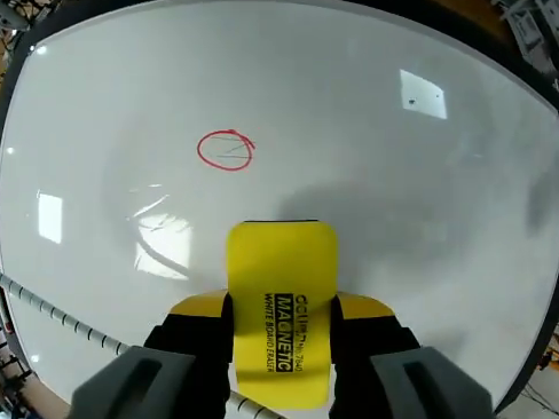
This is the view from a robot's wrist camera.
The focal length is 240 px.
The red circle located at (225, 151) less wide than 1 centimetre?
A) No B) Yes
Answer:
A)
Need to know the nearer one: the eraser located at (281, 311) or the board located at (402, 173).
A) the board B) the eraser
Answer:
B)
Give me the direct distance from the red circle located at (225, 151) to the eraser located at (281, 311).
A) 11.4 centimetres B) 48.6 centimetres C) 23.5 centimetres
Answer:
A)
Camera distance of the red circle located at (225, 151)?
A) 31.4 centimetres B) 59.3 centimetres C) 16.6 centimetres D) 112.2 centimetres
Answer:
C)
